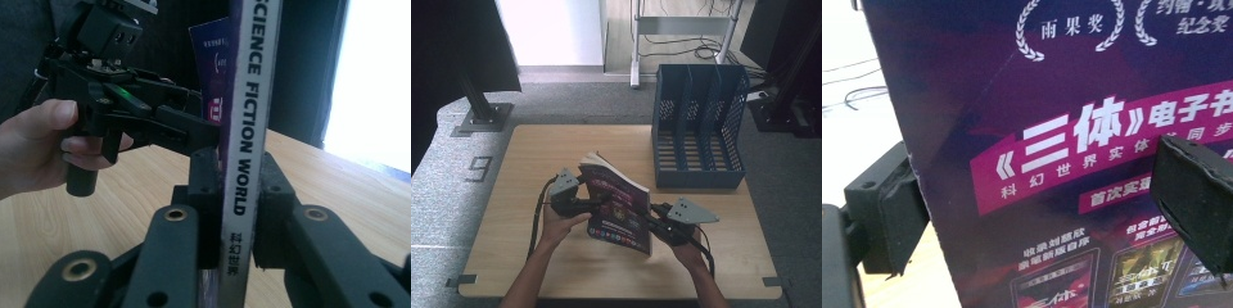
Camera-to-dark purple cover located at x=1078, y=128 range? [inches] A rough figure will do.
4
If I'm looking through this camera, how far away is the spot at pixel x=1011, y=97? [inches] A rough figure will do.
3
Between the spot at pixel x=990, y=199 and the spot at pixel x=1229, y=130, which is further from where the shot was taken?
spot at pixel x=1229, y=130
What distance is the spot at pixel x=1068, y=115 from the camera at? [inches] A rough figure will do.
3
